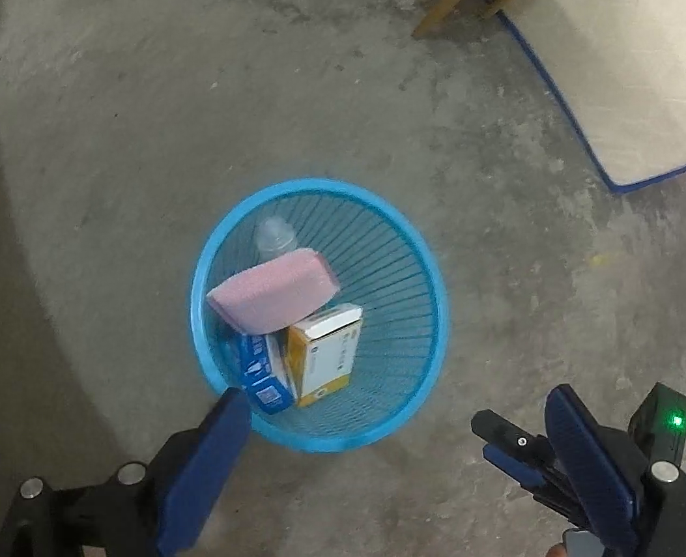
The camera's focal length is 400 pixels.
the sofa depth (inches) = no sofa visible
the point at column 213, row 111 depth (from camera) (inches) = 22.9
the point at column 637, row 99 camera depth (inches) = 30.7
